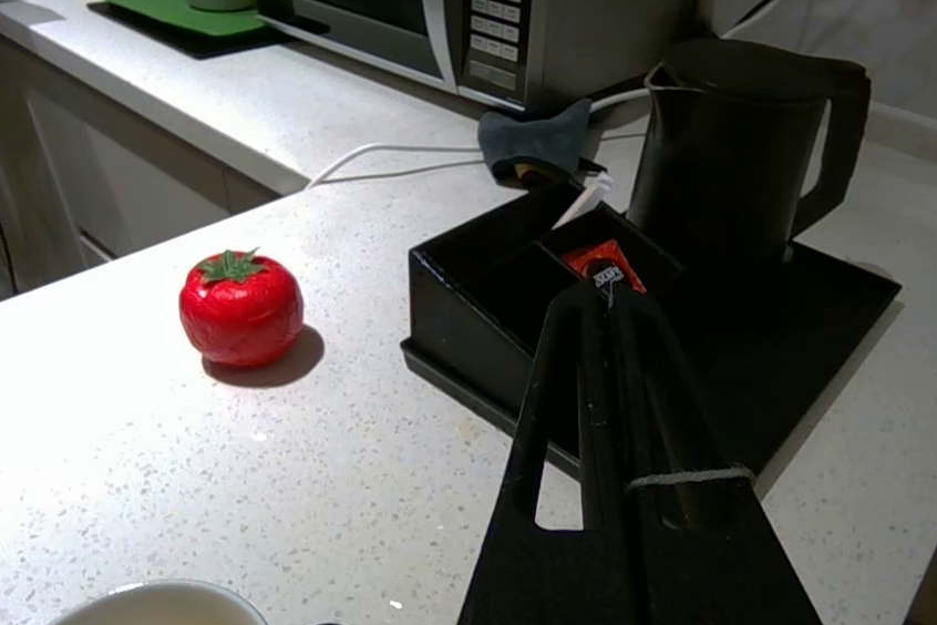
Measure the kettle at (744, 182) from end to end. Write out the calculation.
Real size ≈ 16.1 cm
Edge pixels: (733, 267), (763, 45)
Size in pixels = √((763 − 733)² + (267 − 45)²) = 224 px
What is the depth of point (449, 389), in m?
0.48
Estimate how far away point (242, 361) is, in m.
0.47
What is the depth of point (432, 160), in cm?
75.0
